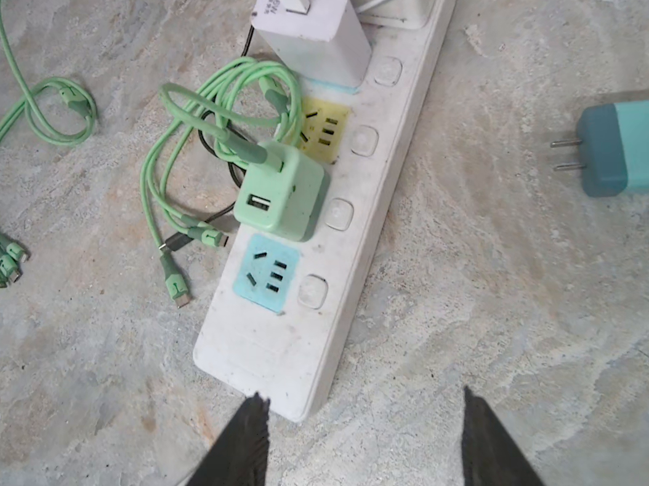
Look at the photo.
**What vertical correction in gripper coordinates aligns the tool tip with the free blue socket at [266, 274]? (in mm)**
62 millimeters down

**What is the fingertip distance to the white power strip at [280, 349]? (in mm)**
141 millimeters

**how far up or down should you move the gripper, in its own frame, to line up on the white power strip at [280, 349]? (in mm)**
88 millimeters down

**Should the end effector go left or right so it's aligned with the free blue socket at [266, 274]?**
left

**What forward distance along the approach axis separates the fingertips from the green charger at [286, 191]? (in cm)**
11.3 centimeters

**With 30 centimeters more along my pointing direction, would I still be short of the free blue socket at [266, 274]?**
no

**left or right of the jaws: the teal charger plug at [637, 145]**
right

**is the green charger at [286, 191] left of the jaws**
yes

